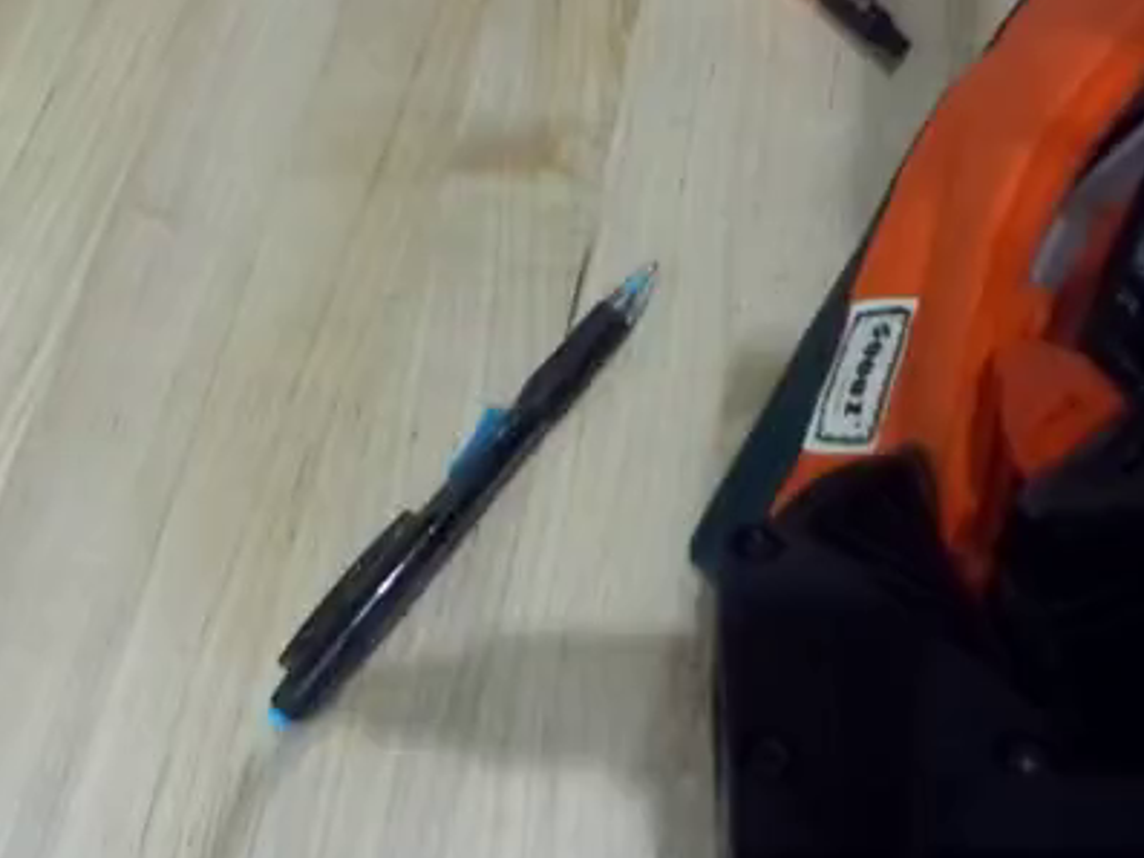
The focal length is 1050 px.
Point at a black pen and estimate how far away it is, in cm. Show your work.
Position in the image: (396, 568)
Endpoints: (271, 717), (645, 264)
Size in pixels = sqrt((645 - 271)^2 + (717 - 264)^2) = 587 px
Physical size: about 14.4 cm
Distance = focal length * physical size / size in pixels = 1050 * 14.4 / 587 = 25.8 cm
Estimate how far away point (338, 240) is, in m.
0.295
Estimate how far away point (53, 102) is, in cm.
31.4
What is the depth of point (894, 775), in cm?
12.4
